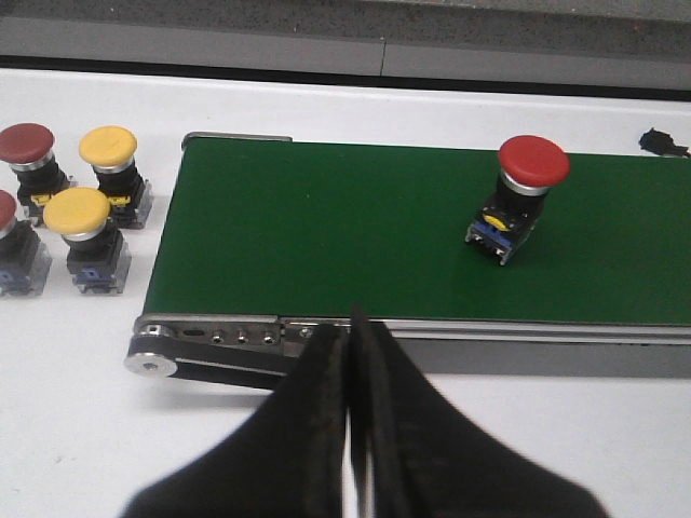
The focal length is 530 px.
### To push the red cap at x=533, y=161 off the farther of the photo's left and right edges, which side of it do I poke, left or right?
Right

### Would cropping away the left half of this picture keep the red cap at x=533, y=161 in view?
Yes

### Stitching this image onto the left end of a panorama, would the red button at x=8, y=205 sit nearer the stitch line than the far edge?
No

